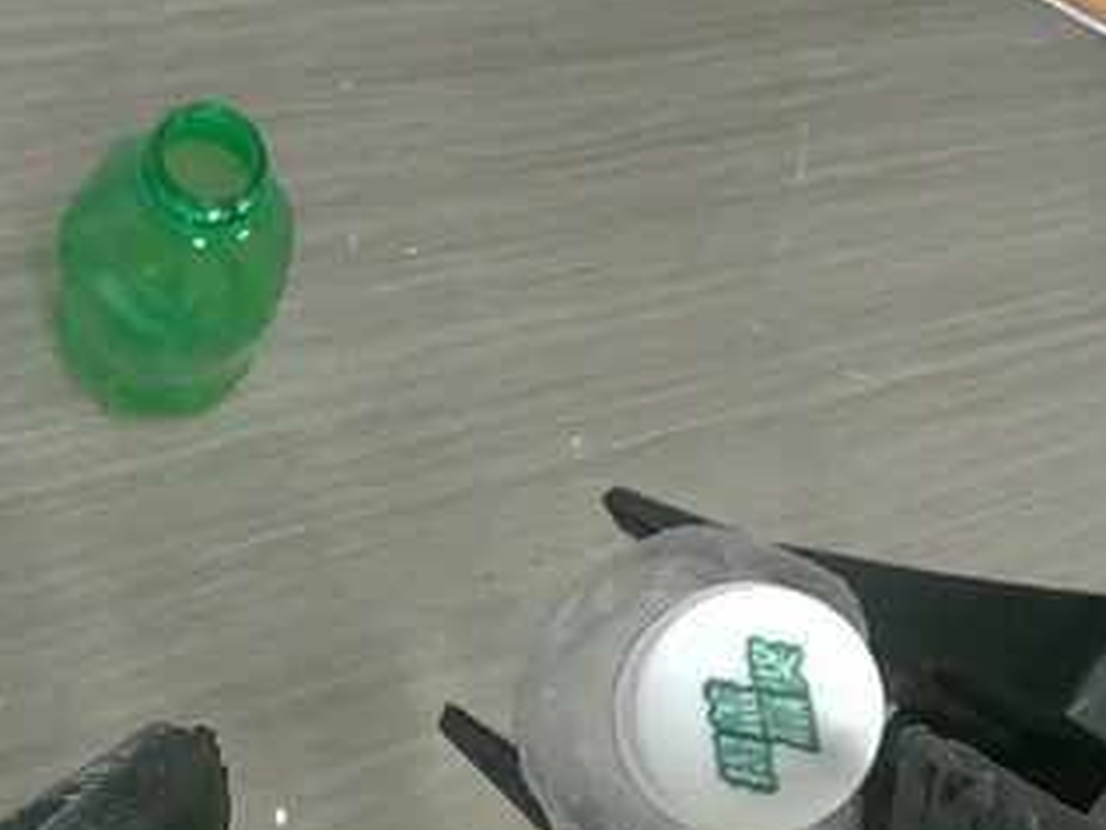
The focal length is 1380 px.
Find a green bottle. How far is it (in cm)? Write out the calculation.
Position in the image: (176, 239)
Opposite edges: (59, 253), (287, 264)
Size in the image = sqrt((287 - 59)**2 + (264 - 253)**2) = 228 px
Physical size ~ 5.8 cm
Distance from the camera = focal length * physical size / size in the image = 1380 * 5.8 / 228 = 35.1 cm
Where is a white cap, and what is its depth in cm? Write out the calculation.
Position in the image: (750, 702)
Opposite edges: (617, 709), (883, 709)
Size in the image = 883 - 617 = 266 px
Physical size ~ 3.0 cm
Distance from the camera = focal length * physical size / size in the image = 1380 * 3.0 / 266 = 15.6 cm
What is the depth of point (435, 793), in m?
0.479
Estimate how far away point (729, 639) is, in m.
0.156
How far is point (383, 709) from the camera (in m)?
0.475
